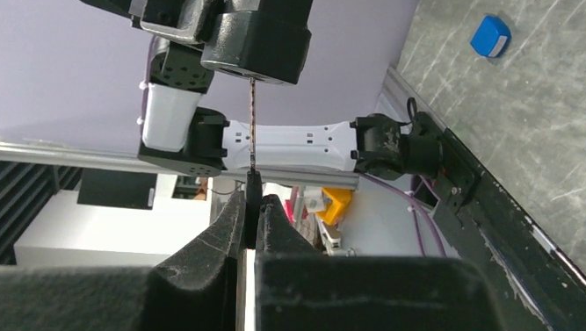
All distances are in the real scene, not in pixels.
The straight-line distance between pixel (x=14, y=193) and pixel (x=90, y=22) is 3.30 metres.
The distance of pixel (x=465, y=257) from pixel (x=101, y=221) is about 3.66 metres.
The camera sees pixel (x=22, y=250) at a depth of 3.22 metres.
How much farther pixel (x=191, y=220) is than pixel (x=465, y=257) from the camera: 3.12 metres.
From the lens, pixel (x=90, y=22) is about 0.71 metres away.
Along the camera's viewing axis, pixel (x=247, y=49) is 0.11 metres out.
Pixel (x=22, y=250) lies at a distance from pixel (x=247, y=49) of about 3.98 metres.
